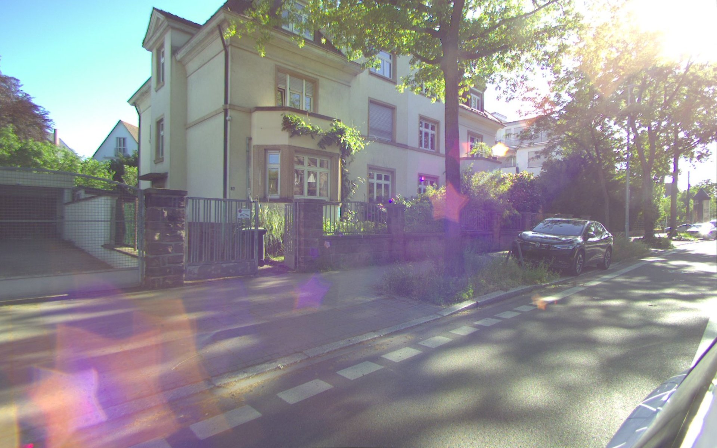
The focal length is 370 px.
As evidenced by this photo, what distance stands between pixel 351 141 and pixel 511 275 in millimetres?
8290

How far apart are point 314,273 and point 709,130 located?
119 ft

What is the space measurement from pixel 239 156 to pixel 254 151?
0.55m

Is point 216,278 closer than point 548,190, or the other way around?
point 216,278

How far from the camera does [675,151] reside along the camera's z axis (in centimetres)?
3231

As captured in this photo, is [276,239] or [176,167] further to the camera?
[176,167]

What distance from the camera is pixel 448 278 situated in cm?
776

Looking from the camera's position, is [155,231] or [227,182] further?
[227,182]

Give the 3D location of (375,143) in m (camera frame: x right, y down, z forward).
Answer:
(1.05, -3.62, 18.17)

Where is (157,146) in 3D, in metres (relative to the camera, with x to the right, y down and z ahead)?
(-9.15, -3.27, 17.31)

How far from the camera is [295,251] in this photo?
9.36 m

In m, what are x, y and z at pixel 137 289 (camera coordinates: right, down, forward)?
(-3.89, 1.22, 6.69)

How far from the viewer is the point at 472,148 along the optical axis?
23.3 m

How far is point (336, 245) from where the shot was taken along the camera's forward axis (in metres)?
9.93

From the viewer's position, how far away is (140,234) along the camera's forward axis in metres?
6.88

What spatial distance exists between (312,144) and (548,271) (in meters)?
8.91

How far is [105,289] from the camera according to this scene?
22.1 feet

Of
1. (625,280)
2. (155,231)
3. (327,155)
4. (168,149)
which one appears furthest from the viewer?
(168,149)

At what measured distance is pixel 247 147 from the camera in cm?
1348

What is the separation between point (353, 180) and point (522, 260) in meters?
8.81

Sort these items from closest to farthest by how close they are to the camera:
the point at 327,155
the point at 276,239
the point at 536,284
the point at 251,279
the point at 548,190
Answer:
the point at 251,279
the point at 536,284
the point at 276,239
the point at 327,155
the point at 548,190

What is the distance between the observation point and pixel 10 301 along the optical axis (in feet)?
18.6

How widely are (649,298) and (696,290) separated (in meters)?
1.95
